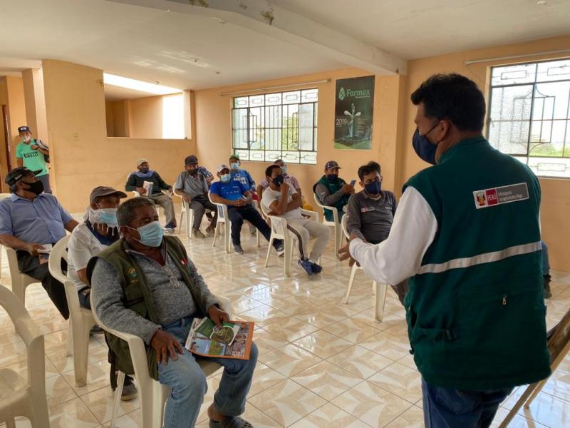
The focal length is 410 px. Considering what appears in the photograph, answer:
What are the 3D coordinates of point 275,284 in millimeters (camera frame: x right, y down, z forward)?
(-94, 689, 4043)

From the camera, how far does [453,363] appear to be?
40.9 inches

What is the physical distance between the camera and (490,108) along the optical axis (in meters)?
4.99

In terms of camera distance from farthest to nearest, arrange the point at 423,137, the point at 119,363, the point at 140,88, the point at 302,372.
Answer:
the point at 140,88 > the point at 302,372 > the point at 119,363 > the point at 423,137

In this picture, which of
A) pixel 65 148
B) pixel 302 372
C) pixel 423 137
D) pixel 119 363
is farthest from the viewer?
pixel 65 148

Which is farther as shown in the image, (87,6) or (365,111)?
(365,111)

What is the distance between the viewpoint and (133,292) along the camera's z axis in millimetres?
1745

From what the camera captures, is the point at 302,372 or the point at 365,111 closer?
the point at 302,372

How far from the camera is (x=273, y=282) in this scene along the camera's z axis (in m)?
4.11

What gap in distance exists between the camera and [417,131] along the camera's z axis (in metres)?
1.21

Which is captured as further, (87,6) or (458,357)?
(87,6)

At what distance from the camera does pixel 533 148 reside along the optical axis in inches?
185

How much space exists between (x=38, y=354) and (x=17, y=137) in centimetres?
885

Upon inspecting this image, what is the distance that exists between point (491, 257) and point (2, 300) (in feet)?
5.90

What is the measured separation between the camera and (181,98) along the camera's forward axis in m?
10.8

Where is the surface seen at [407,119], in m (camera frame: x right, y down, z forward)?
(1.74, -1.34, 5.85)

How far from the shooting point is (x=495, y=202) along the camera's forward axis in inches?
39.7

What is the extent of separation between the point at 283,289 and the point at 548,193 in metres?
3.16

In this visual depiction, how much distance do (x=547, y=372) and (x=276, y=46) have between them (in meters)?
5.29

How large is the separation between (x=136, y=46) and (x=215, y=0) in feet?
11.2

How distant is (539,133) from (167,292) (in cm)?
455

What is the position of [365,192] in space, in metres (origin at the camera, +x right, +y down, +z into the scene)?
(0.69, -0.18, 3.55)

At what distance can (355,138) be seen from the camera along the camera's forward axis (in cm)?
640
